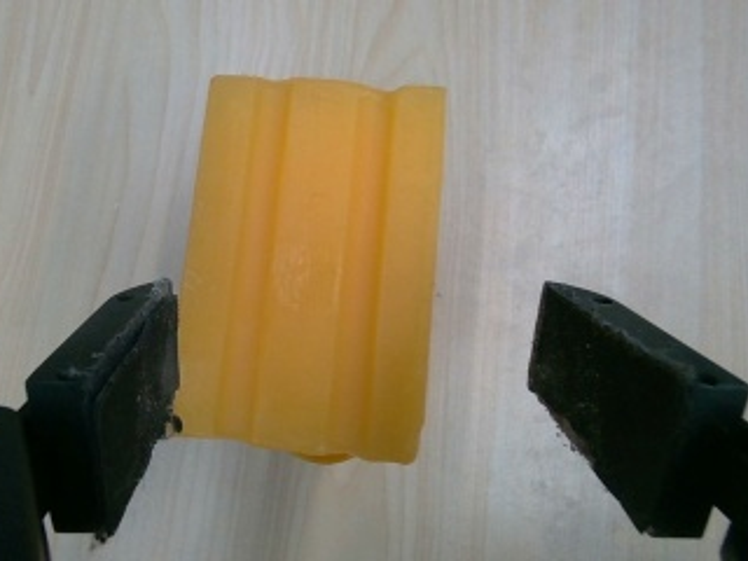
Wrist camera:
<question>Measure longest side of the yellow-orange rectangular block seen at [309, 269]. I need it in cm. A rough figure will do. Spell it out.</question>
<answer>Ten centimetres.</answer>
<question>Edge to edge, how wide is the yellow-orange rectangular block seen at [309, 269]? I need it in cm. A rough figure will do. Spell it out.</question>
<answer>Seven centimetres.</answer>
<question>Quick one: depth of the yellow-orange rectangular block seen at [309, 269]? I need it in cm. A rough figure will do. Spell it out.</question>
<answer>Fourteen centimetres.</answer>
